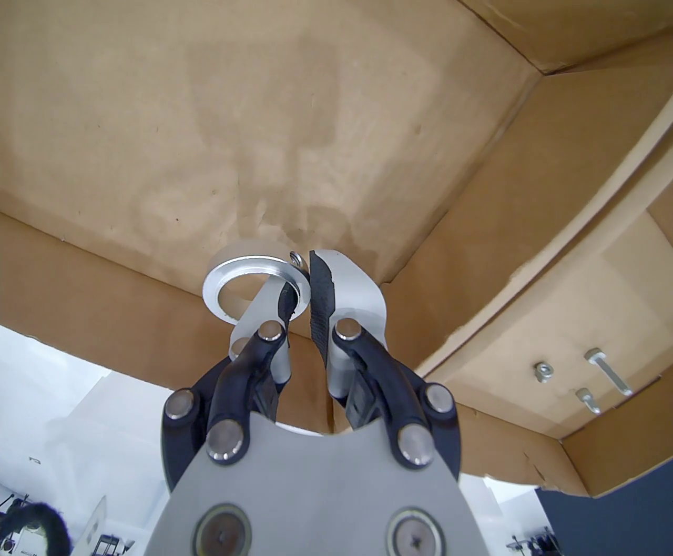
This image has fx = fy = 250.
how far point <387, 187> from point <143, 266>
(A) 15.6 cm
(B) 7.1 cm
(C) 34.3 cm

A

At what distance from the camera does point <128, 242> appear?
(A) 27.8 cm
(B) 15.3 cm
(C) 91.4 cm
(D) 50.4 cm

B

What's the range from the camera to point <266, 48>?
(A) 1.8 cm
(B) 5.9 cm
(C) 3.3 cm
(D) 10.6 cm

D

